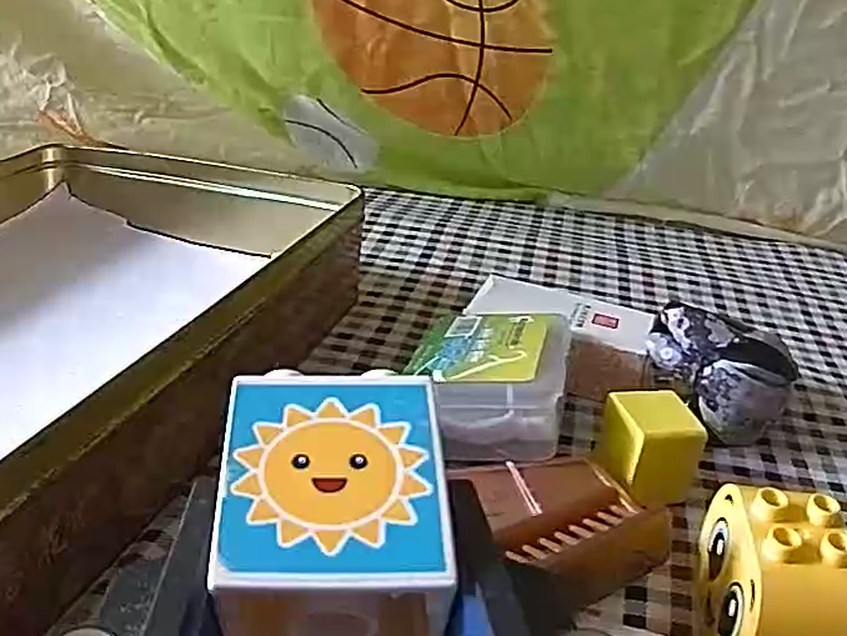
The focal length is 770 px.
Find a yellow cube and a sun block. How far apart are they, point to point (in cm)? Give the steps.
Yellow cube: pixel (655, 444), depth: about 21.7 cm
Sun block: pixel (335, 562), depth: about 9.3 cm
Difference across the image: about 10.0 cm
Depth difference = 21.7 - 9.3 = 12.4 cm
Straight-line distance = sqrt(difference across the image^2 + depth difference^2) = sqrt(10.0^2 + 12.4^2) = 15.9 cm
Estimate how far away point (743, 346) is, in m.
0.246
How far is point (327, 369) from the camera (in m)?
0.306
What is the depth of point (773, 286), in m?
0.400
